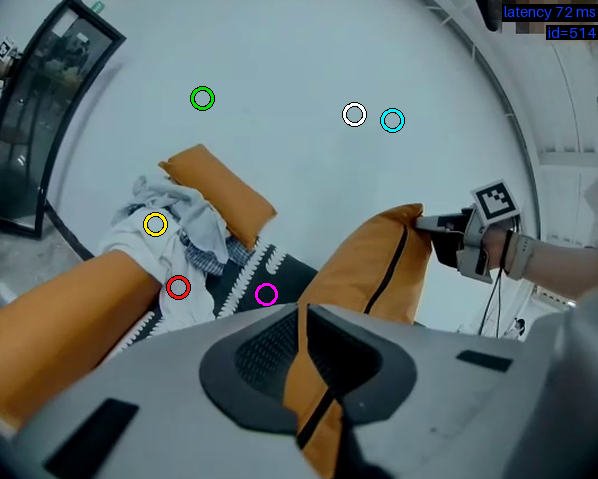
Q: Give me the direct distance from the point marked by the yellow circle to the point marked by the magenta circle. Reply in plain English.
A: Taking depth into account, the point marked by the yellow circle and the point marked by the magenta circle are 39.1 centimeters apart.
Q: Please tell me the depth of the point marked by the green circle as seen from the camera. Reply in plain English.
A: The z-distance from the camera to the point marked by the green circle is 46.4 centimeters.
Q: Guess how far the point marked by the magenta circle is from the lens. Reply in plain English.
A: The point marked by the magenta circle appears at a camera distance of 56.7 centimeters.
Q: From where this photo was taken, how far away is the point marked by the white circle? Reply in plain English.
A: The camera is separated from the point marked by the white circle by 57.3 centimeters.
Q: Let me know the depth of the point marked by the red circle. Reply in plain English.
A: Looking through the camera, the point marked by the red circle is about 38.5 centimeters away.
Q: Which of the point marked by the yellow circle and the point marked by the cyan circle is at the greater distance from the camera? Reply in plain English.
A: Checking the point marked by the yellow circle against the point marked by the cyan circle, the farther from the camera turns out to be the point marked by the cyan circle.
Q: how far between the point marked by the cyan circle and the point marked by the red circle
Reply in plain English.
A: The vector from the point marked by the cyan circle to the point marked by the red circle has a length of 102.2 centimeters.
